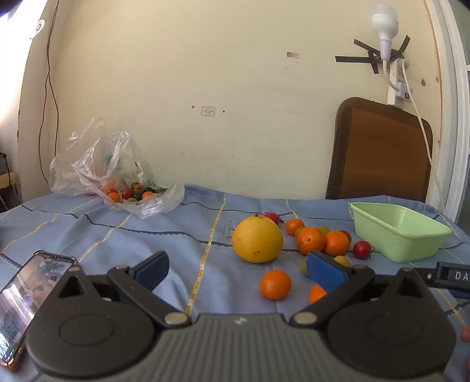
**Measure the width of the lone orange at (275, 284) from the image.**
32 mm.

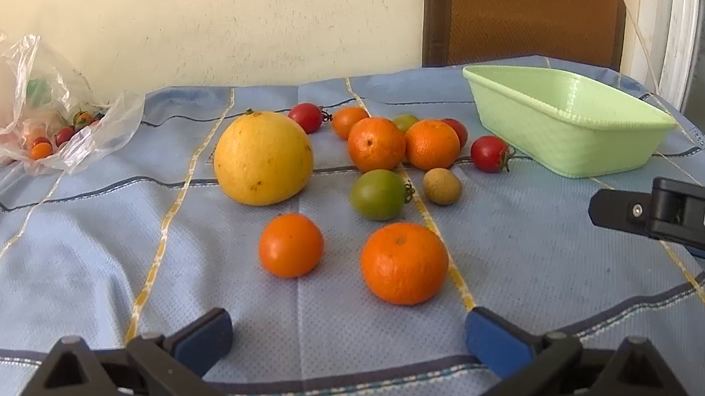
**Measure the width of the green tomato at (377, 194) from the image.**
31 mm.

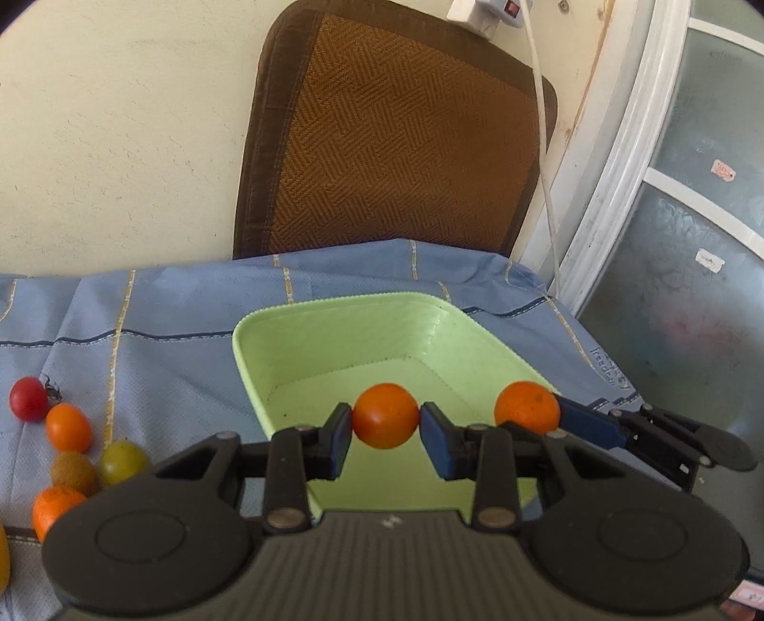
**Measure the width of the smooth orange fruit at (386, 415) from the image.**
28 mm.

